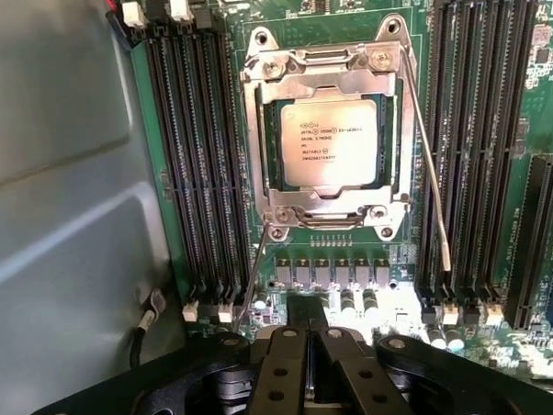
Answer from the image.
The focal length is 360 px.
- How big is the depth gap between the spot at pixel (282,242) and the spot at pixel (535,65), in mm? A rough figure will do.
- 44 mm
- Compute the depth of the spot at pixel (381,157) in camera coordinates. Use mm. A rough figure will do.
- 166 mm
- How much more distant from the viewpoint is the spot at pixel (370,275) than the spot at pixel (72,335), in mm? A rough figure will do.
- 59 mm
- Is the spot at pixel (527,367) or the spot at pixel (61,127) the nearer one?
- the spot at pixel (61,127)
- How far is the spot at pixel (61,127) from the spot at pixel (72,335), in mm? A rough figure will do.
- 77 mm
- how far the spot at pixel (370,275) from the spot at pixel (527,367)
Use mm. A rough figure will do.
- 108 mm
